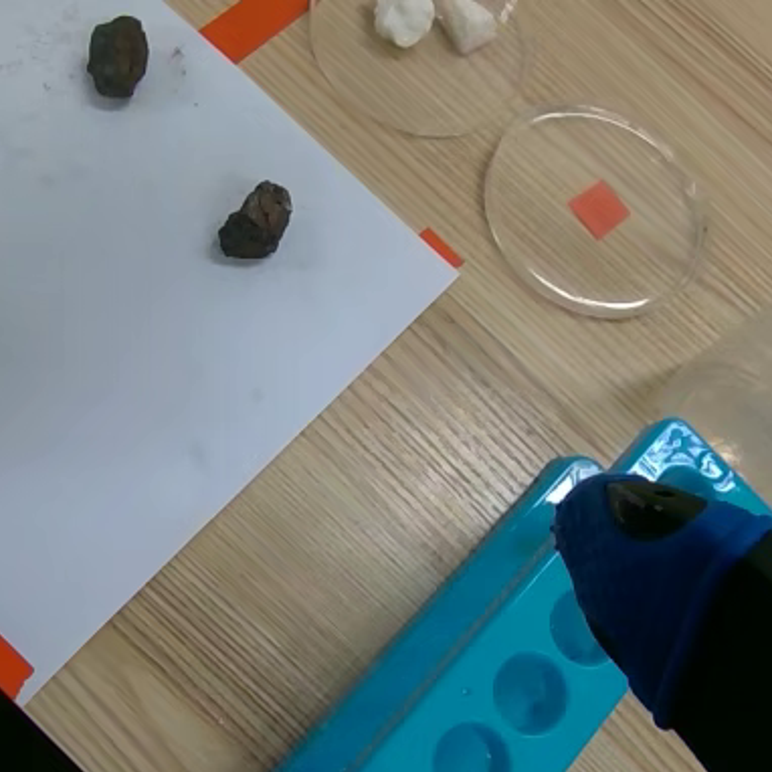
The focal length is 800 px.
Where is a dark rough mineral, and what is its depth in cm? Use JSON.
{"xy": [251, 233], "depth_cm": 26.8}
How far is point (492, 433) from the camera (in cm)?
28.2
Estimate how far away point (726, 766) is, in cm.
8.7
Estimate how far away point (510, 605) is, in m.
0.212
